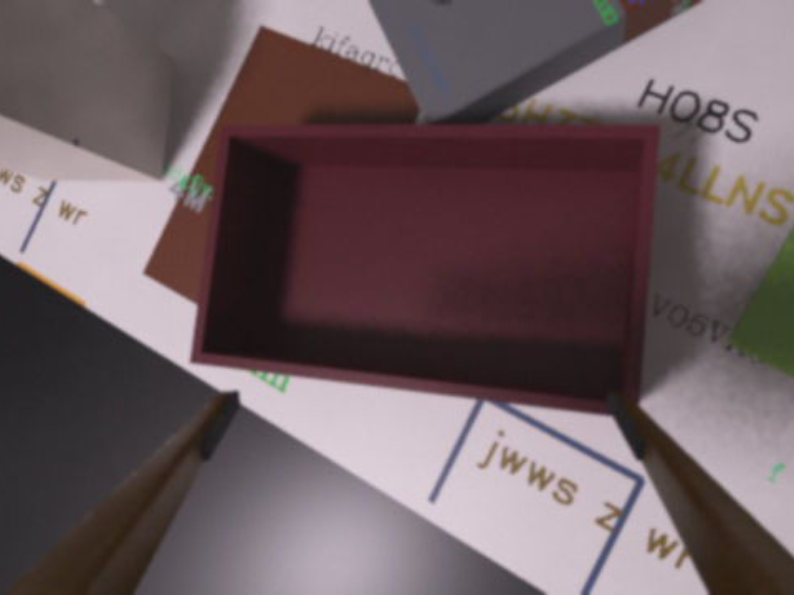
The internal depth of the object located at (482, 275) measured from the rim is 0.030 m.
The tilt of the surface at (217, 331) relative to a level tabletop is 90 degrees.
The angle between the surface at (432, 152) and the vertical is 0 degrees.
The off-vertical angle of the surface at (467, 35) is 90 degrees.
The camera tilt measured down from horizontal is 70 degrees.
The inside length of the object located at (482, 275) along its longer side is 0.132 m.
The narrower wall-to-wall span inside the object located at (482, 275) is 0.073 m.
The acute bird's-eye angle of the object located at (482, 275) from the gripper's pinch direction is 6 degrees.
